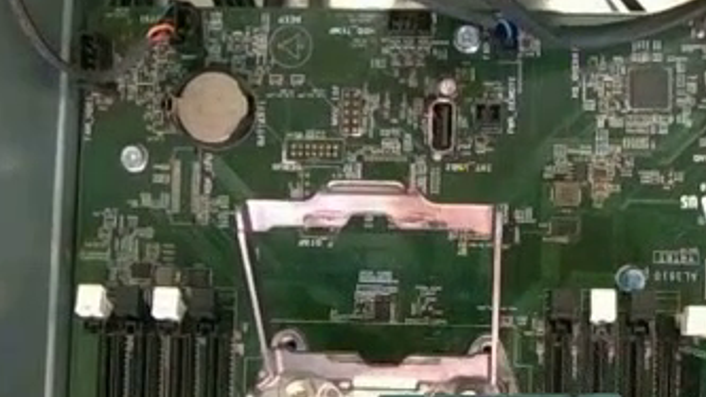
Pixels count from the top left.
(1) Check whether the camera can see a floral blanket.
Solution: no
(2) Is a coin battery in the frame?
Solution: yes
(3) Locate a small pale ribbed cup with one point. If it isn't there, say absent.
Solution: absent
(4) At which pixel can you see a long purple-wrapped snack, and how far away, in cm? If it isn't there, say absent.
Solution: absent
